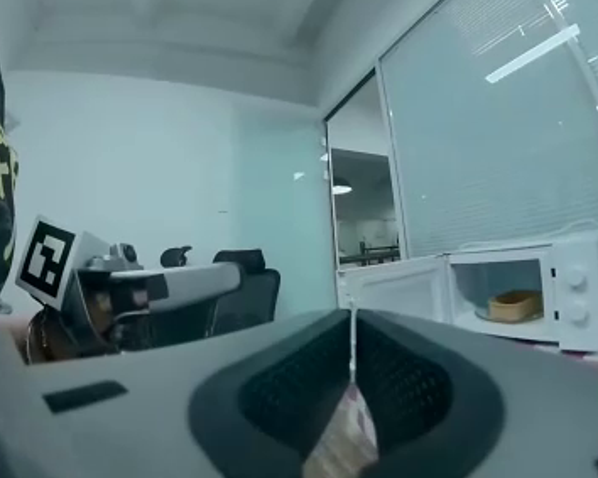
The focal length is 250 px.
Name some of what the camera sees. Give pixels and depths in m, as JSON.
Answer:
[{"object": "container", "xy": [509, 306], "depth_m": 0.560}]

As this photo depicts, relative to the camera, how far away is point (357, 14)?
5.411 feet

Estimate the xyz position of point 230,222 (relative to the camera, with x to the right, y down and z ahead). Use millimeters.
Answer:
(-530, -122, 1988)

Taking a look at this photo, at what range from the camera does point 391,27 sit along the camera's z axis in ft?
4.26

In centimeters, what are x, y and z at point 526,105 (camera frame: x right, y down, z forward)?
(88.0, -49.5, 65.6)

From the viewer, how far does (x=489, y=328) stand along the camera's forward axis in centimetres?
59.4

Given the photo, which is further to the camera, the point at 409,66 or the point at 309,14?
the point at 309,14

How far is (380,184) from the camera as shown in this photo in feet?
5.96

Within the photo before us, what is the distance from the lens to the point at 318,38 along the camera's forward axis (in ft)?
7.71

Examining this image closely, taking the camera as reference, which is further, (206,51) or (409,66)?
(206,51)

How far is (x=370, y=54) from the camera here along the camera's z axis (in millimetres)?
1540

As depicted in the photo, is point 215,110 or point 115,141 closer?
point 115,141

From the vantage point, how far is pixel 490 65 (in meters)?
0.75

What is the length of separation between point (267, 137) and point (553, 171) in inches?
82.10

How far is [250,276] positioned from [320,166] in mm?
1193

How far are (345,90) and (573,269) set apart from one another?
2.07m

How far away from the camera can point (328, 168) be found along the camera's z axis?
229.1 cm

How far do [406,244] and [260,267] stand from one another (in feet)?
3.15
